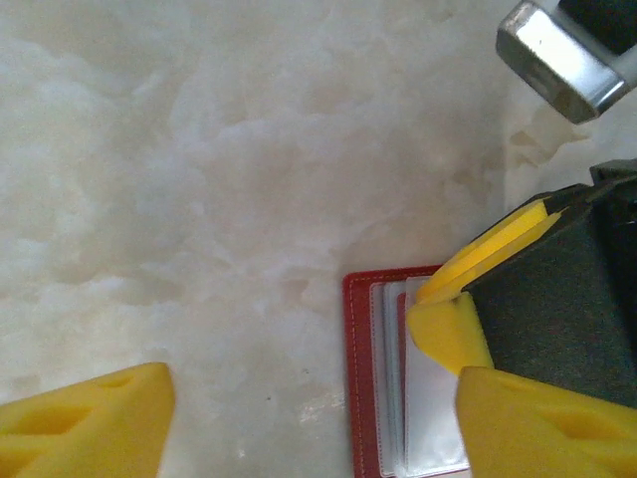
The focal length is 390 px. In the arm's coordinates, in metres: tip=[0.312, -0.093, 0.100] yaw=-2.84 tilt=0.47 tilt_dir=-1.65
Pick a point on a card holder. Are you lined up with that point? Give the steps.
Card holder: at (360, 383)
Spot straight below the gripper: (279, 313)
Error right in the image ≈ 0.038 m
Error up in the image ≈ -0.034 m
Image right, in the arm's axes = (cos(yaw), sin(yaw)) = (cos(-2.84), sin(-2.84)) = (-0.955, -0.297)
Image up, in the arm's axes = (-sin(yaw), cos(yaw)) = (0.297, -0.955)
Move = error right × image right + error up × image up = 0.038 × (-0.955, -0.297) + (-0.034) × (0.297, -0.955) = (-0.046, 0.021) m
Target = tip + move = (0.312, -0.093) + (-0.046, 0.021) = (0.266, -0.072) m
Length of the move = √((-0.046)² + 0.021²) = 0.051 m
Lined up (within 0.02 m)? 0.051 ≥ 0.02, so no
